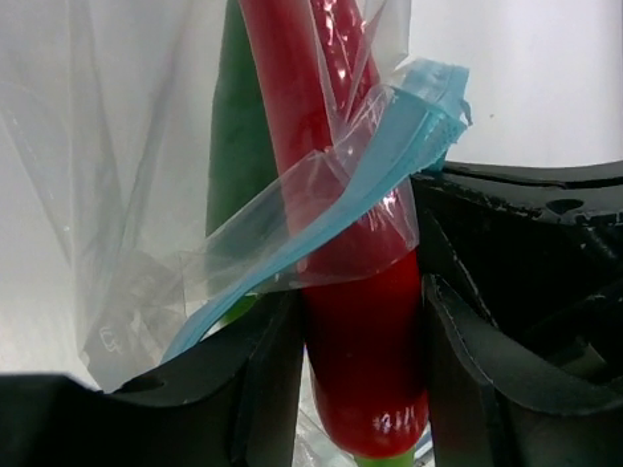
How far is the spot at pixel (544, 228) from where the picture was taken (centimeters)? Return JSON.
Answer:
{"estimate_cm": 13.1}
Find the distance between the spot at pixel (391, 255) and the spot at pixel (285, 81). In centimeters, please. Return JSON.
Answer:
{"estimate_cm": 4.7}
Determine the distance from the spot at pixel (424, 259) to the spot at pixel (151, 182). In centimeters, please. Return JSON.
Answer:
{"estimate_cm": 15.1}
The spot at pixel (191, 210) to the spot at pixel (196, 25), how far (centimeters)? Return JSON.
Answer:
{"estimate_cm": 9.1}
